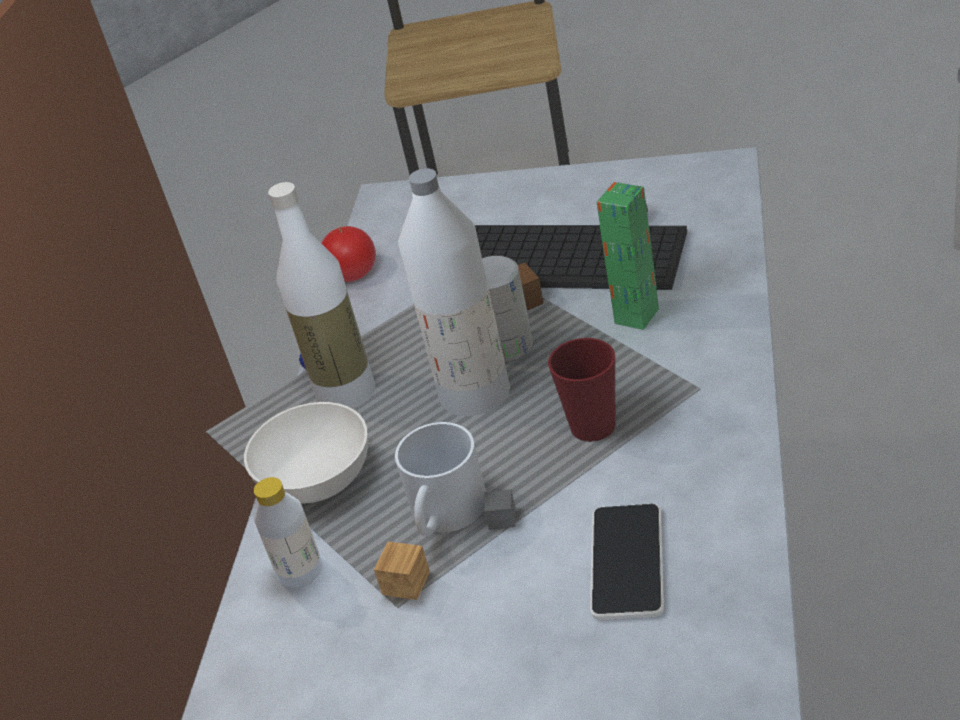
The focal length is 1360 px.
(1) From where the camera stands, is the box located at 628,254 or the bottle located at 286,534 closer?
Solution: The bottle is nearer.
(2) From where the camera stands, is the spot at 873,250 or the bowl located at 309,450 closer?
Solution: The bowl located at 309,450 is nearer.
(3) From where the camera stands, is the spot at 547,280 or the spot at 617,573 closer?
Solution: The spot at 617,573 is nearer.
(4) From where the camera stands, is the mug located at 446,491 or the spot at 537,106 closer?
Solution: The mug located at 446,491 is nearer.
(5) From where the camera stands, is the spot at 238,473 or the spot at 899,221 closer?
Solution: The spot at 238,473 is nearer.
(6) need distance the spot at 547,280 to the mug located at 446,491
Report lengths in centimeters.
Solution: About 44 centimetres, straight-line.
(7) How distant is the bowl located at 309,450 from the box located at 628,254? Report lengths in centimeters.
Solution: My estimate is 45 centimetres.
(8) Tell me the distance from the camera to the spot at 439,313. Report lengths in centimeters.
Solution: Estimated at 153 centimetres.
